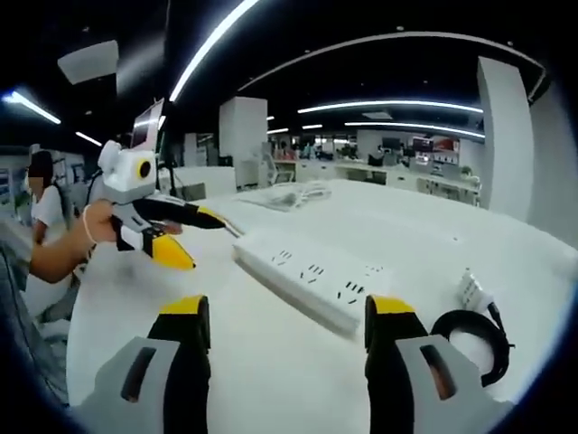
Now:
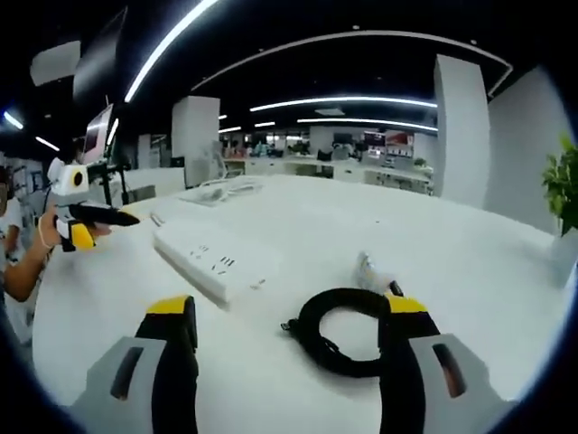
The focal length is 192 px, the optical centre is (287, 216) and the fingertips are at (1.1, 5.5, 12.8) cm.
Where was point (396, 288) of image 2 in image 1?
[494, 309]
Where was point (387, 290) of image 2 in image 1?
[486, 311]
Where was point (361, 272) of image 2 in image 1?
[467, 294]
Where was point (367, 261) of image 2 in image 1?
[474, 284]
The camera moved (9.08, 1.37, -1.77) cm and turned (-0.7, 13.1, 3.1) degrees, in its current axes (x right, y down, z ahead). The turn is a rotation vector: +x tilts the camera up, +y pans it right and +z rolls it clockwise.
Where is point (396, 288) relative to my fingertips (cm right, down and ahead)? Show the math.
Same point in image 1: (494, 309)
Lens distortion: too large to triangulate
Estimated depth ≈ 15.1 cm
Right of the camera ≈ 10.4 cm
Down from the camera ≈ 6.9 cm
From the fingertips = (right, down, depth) − fingertips = (10.4, 6.9, 15.1) − (1.1, 5.5, 12.8) = (9.3, 1.4, 2.3) cm
Between the fingers? no
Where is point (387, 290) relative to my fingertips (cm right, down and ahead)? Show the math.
Same point in image 1: (486, 311)
Lens distortion: too large to triangulate
Estimated depth ≈ 16.3 cm
Right of the camera ≈ 10.1 cm
Down from the camera ≈ 7.5 cm
From the fingertips = (right, down, depth) − fingertips = (10.1, 7.5, 16.3) − (1.1, 5.5, 12.8) = (9.0, 2.0, 3.5) cm
Between the fingers? no
